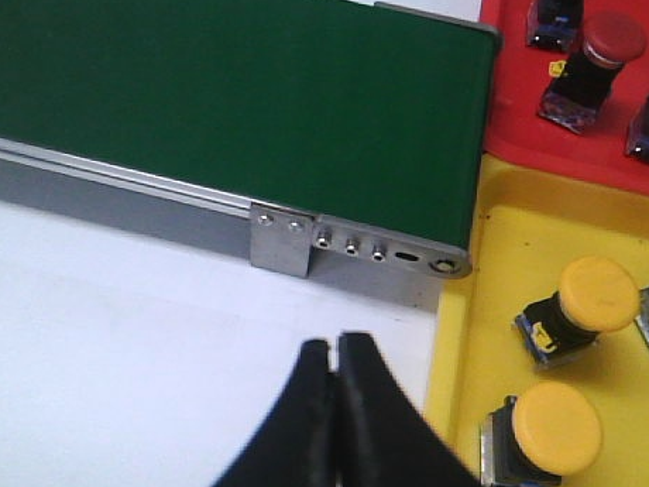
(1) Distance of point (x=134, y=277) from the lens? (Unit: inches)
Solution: 15.4 in
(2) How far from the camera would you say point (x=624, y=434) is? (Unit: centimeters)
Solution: 37.3 cm
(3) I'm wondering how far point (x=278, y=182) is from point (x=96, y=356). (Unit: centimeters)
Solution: 13.2 cm
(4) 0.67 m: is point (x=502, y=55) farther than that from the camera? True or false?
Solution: false
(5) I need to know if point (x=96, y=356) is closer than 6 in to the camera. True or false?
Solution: false
